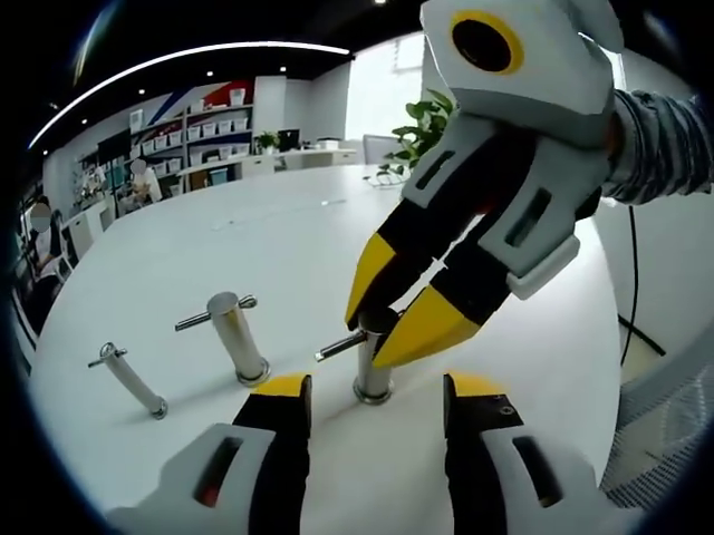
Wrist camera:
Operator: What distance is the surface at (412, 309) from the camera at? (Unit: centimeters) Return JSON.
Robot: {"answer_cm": 9.2}
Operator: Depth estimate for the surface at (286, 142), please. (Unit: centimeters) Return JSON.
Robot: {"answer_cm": 296.5}
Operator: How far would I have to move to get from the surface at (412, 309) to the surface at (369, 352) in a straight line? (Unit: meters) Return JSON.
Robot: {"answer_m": 0.034}
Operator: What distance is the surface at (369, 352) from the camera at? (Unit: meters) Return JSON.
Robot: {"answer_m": 0.109}
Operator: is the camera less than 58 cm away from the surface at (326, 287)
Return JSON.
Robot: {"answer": true}
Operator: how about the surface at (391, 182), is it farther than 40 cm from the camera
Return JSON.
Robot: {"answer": true}
